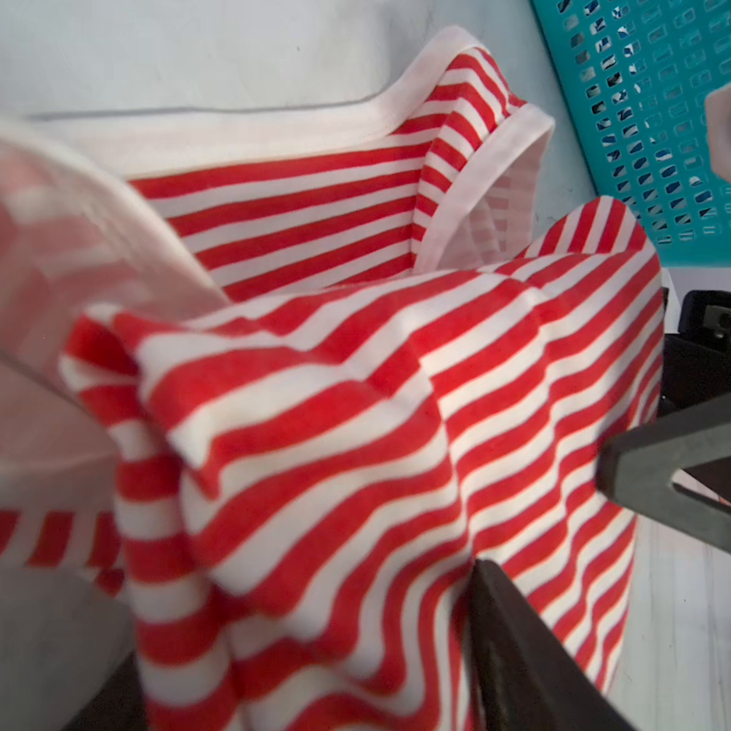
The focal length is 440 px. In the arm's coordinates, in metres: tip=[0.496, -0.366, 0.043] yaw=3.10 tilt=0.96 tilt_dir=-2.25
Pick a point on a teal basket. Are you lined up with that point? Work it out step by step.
Teal basket: at (655, 26)
Where the gripper would land if lowered vertically: (349, 592)
Error right in the image ≈ 0.197 m
Error up in the image ≈ 0.247 m
Image right, in the arm's axes = (cos(yaw), sin(yaw)) = (cos(3.10), sin(3.10)) = (-0.999, 0.042)
Image up, in the arm's axes = (-sin(yaw), cos(yaw)) = (-0.042, -0.999)
Move = error right * image right + error up * image up = 0.197 * (-0.999, 0.042) + 0.247 * (-0.042, -0.999) = (-0.207, -0.238) m
Goal = tip + move = (0.496, -0.366) + (-0.207, -0.238) = (0.289, -0.604) m
Distance to move = sqrt((-0.207)^2 + (-0.238)^2) = 0.315 m
Lined up (within 0.02 m)? 0.315 >= 0.02, so no
